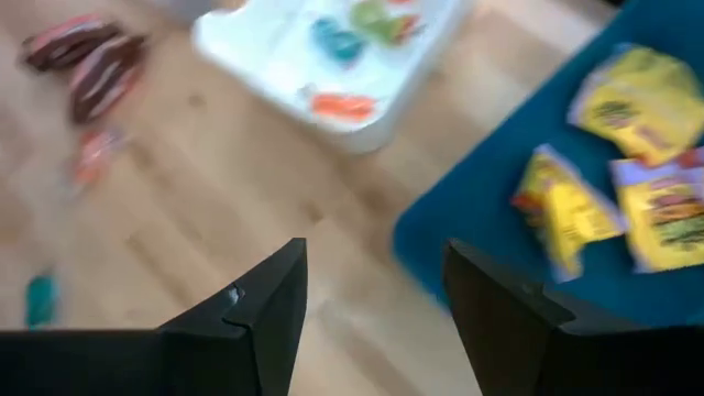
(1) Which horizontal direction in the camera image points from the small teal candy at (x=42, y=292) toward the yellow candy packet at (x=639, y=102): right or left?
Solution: right
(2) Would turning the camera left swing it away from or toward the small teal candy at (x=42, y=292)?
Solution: toward
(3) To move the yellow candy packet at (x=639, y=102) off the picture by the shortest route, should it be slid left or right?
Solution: right
